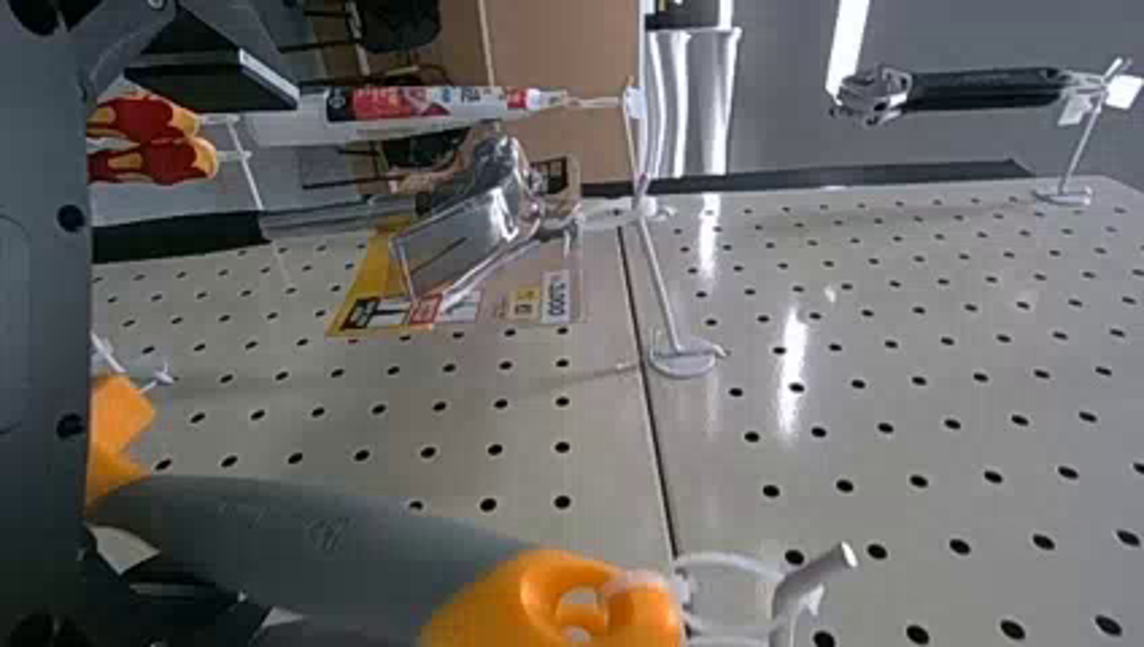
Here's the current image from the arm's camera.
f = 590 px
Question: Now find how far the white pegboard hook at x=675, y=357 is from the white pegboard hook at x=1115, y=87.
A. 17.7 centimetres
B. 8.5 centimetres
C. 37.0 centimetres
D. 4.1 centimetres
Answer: C.

